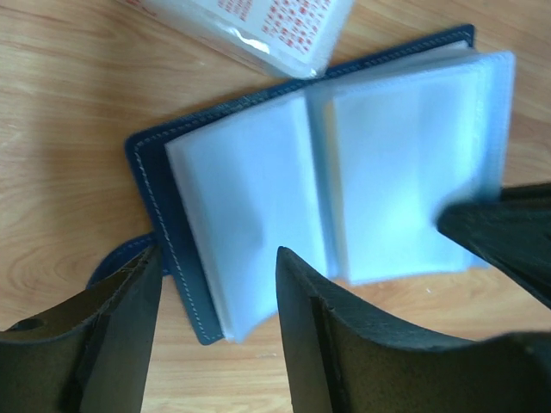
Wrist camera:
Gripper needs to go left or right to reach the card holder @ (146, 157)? Left.
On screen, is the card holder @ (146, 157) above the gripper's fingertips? Yes.
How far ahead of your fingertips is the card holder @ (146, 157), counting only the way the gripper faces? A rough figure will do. 2 cm.
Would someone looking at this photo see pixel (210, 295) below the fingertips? Yes.
